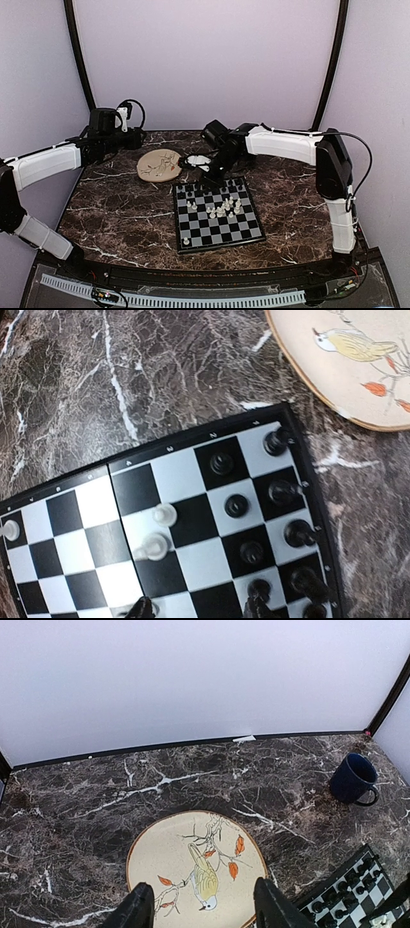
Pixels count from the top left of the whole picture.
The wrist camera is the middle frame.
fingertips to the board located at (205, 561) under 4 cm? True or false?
false
